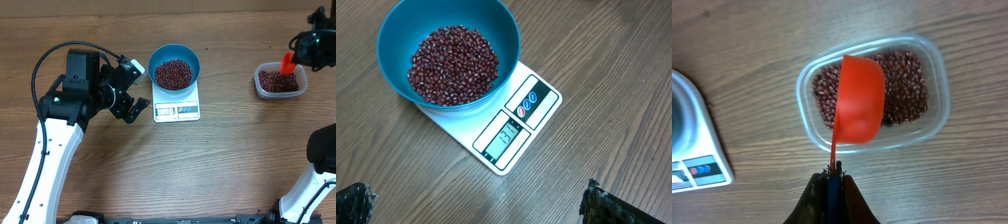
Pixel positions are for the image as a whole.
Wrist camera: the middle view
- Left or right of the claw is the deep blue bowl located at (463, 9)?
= left
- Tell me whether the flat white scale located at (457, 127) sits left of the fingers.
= yes
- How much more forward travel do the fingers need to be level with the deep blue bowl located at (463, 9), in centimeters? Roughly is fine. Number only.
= 27
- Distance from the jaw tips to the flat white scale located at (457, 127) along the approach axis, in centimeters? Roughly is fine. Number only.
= 20
